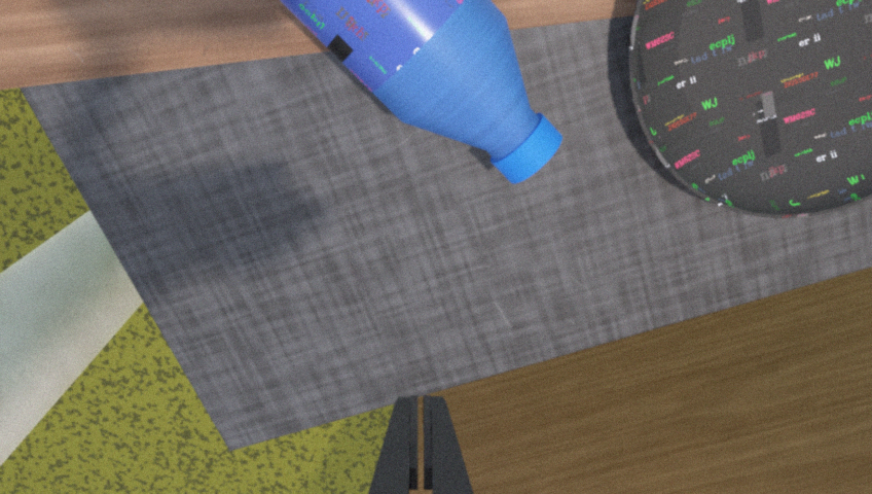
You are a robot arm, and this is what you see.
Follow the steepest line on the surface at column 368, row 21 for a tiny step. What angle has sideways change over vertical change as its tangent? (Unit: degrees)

76°.

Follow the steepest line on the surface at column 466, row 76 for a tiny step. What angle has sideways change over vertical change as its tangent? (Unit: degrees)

64°.

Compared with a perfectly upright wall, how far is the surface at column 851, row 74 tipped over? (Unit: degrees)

90°.

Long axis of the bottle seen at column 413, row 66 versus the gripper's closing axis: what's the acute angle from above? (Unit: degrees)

45°.

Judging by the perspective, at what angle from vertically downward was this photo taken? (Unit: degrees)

23°.

